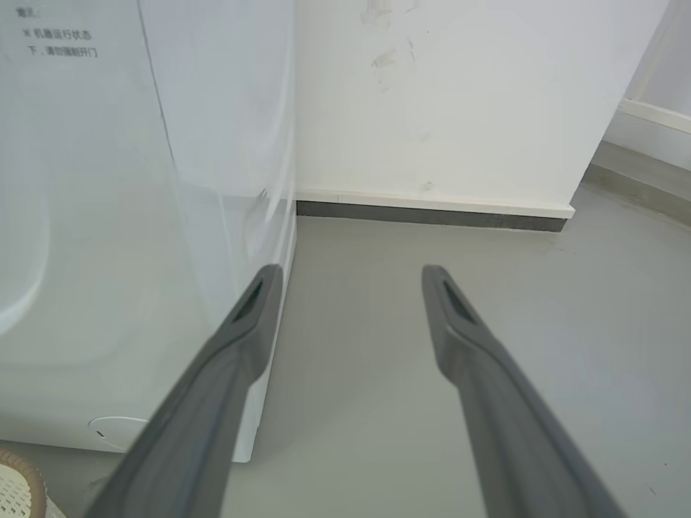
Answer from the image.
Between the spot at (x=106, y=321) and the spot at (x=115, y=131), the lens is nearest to the spot at (x=115, y=131).
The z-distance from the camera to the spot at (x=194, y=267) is 23.1 centimetres.
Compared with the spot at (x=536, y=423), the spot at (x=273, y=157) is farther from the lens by 41.7 centimetres.
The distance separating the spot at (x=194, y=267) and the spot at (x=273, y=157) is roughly 28.9 centimetres.
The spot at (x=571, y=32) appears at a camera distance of 65.4 centimetres.
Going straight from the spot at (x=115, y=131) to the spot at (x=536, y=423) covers 20.3 centimetres.
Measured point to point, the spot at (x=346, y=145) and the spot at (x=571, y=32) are 48.8 centimetres apart.
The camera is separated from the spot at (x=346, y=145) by 81.4 centimetres.
